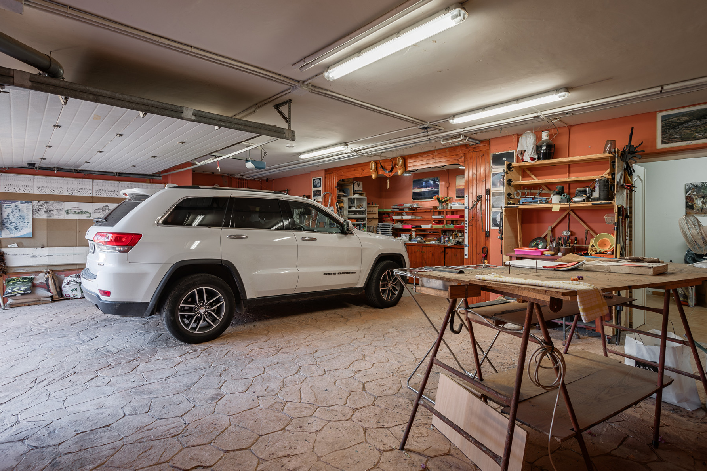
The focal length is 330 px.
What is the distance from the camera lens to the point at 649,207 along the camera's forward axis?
5.68 meters

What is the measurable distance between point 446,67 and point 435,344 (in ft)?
10.3

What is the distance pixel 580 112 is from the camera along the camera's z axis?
4894 millimetres

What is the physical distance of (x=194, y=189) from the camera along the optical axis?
377 cm

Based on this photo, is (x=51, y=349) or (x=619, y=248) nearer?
(x=51, y=349)

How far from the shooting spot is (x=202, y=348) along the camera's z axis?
3554mm

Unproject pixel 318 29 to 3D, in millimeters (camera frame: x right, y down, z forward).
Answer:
(-314, -1838, 2938)

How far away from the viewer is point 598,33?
306cm

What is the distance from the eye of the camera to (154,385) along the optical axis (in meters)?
2.71

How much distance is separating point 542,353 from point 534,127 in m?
5.28

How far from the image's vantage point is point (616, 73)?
3806 mm

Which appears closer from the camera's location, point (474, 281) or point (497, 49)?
point (474, 281)

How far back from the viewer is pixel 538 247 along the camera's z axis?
5595 mm

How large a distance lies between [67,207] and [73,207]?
0.34ft

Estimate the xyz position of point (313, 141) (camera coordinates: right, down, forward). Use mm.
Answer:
(-862, -2012, 6995)

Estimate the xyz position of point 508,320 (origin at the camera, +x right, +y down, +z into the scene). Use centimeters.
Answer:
(101, 56, 216)

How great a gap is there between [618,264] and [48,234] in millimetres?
9030

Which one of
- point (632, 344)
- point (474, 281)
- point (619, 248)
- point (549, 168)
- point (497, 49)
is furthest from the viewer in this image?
point (549, 168)

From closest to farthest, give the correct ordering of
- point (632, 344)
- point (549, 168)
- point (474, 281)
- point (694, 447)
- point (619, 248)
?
point (474, 281)
point (694, 447)
point (632, 344)
point (619, 248)
point (549, 168)

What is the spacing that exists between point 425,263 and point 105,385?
762 cm

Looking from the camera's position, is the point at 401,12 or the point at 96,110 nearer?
the point at 401,12

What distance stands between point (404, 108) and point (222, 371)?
4287 millimetres

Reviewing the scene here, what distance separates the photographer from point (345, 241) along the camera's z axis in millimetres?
4877
